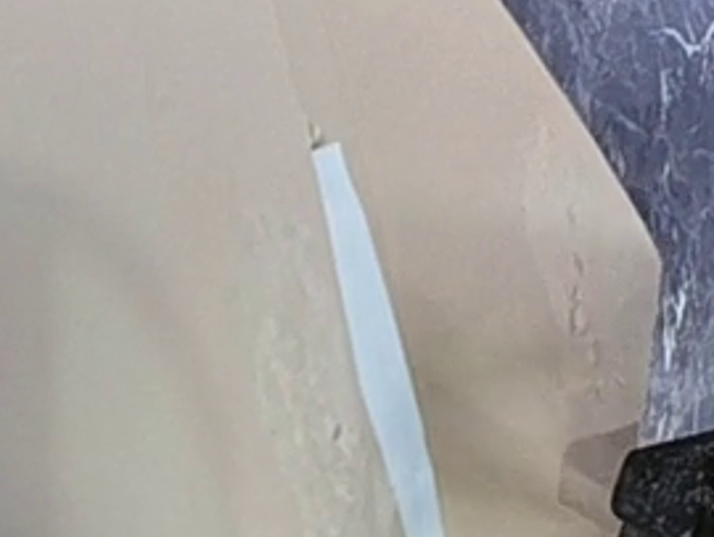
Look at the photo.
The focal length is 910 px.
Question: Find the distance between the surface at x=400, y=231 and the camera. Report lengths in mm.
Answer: 180 millimetres

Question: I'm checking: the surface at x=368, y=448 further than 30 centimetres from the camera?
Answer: no

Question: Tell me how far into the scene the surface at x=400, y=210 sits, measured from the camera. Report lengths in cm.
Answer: 18.0 centimetres

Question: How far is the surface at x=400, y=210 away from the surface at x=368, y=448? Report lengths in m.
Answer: 0.047 metres

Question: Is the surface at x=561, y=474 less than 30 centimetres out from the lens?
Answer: yes

